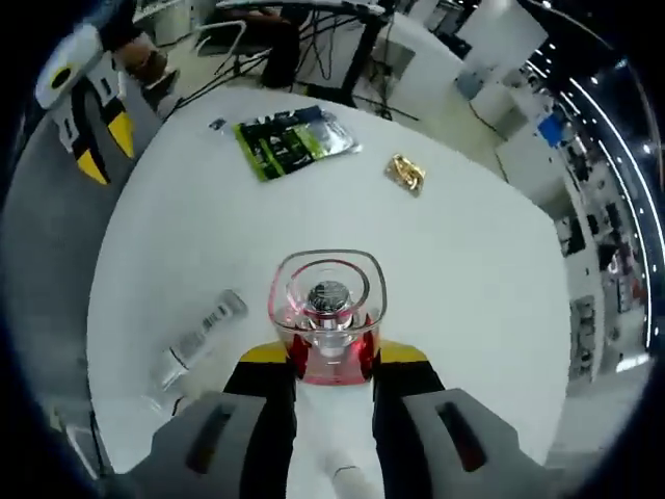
The camera sees the spot at pixel column 218, row 357 at a depth of 0.167 m.
In the comparison between the spot at pixel column 247, row 222 and the spot at pixel column 373, row 109, the closer to the camera is the spot at pixel column 247, row 222.
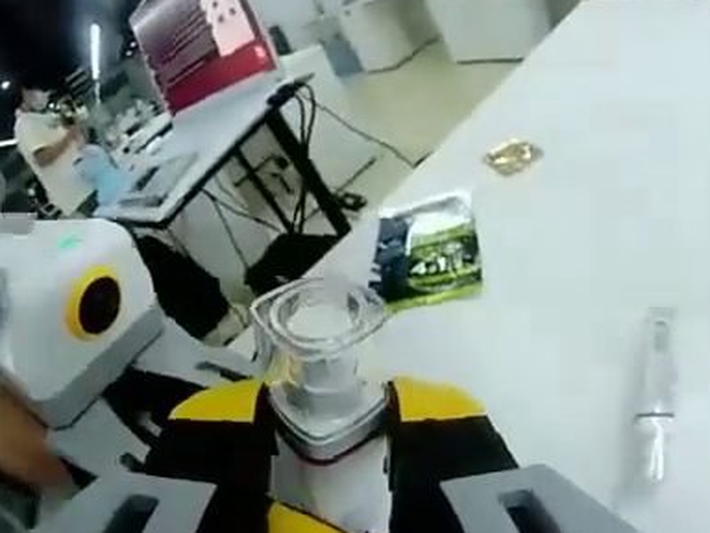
The camera sees the spot at pixel column 381, row 195 at a depth of 1.884 m.
In the comparison between the spot at pixel column 368, row 4 and the spot at pixel column 202, row 139, the closer to the camera is the spot at pixel column 202, row 139.
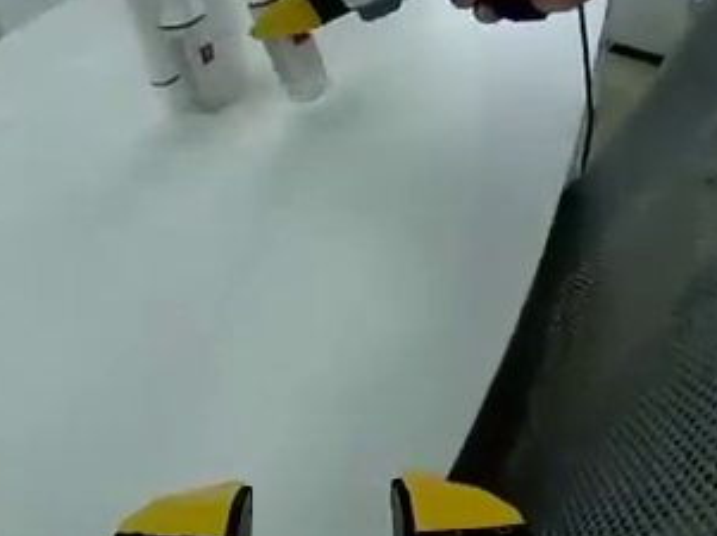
The camera sees the spot at pixel column 213, row 384 at a depth of 0.215 m.
In the comparison between the spot at pixel column 175, row 268 and the spot at pixel column 172, row 182, the closer to the camera is the spot at pixel column 175, row 268.
